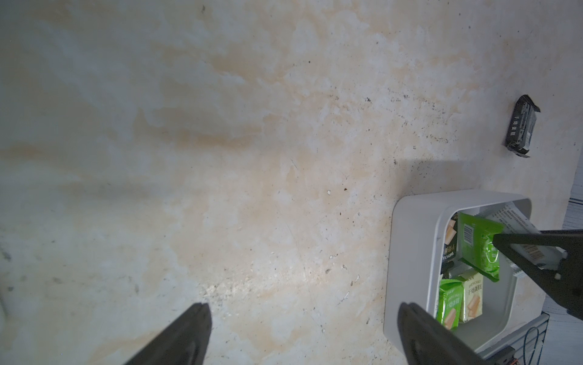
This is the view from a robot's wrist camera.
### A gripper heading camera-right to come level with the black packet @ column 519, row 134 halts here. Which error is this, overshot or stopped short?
Stopped short.

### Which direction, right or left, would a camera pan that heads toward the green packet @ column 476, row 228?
Right.

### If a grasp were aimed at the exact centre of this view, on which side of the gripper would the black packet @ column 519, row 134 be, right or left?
Right.

